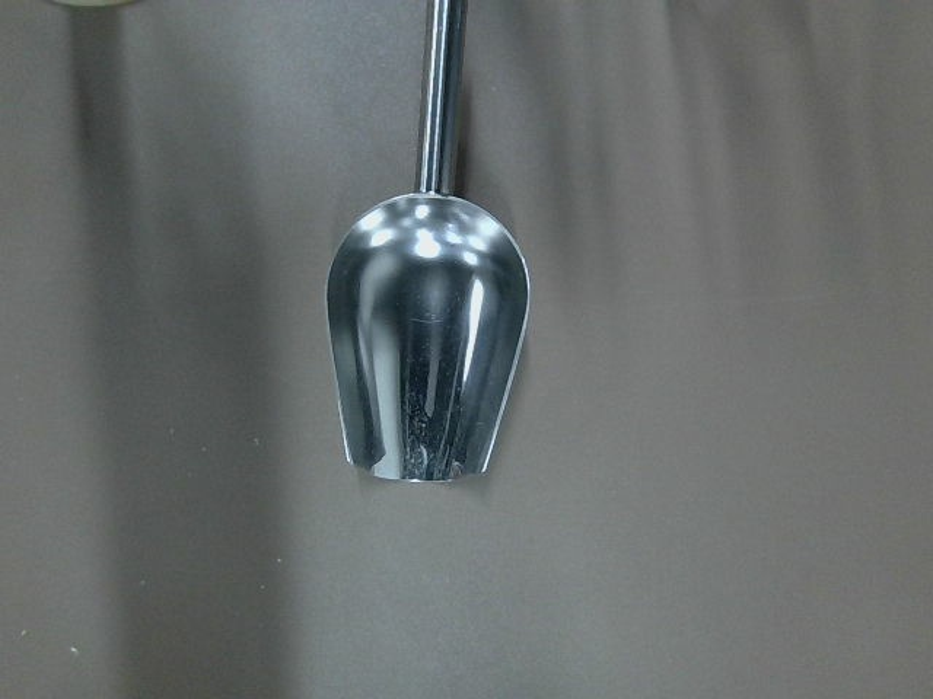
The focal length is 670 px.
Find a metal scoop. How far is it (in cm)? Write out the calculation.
Pixel: (429, 275)
Edges: (427, 37), (427, 479)
Size in pixels = 479 - 37 = 442 px
Physical size: about 21.4 cm
Distance from the camera = focal length * physical size / size in pixels = 670 * 21.4 / 442 = 32.4 cm
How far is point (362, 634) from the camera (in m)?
0.355
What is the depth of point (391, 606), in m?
0.357
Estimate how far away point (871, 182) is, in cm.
37.6
